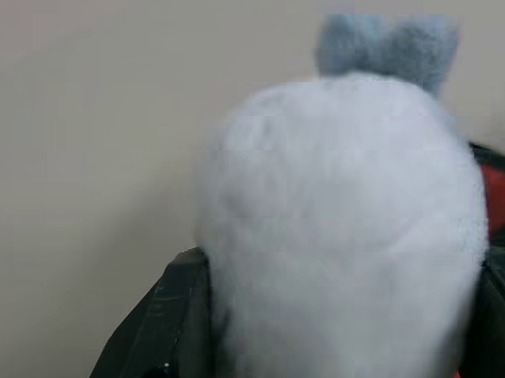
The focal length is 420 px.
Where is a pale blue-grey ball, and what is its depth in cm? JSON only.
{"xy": [340, 256], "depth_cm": 6.9}
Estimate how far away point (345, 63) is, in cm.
9.0
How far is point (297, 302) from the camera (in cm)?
7.0
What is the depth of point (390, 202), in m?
0.070
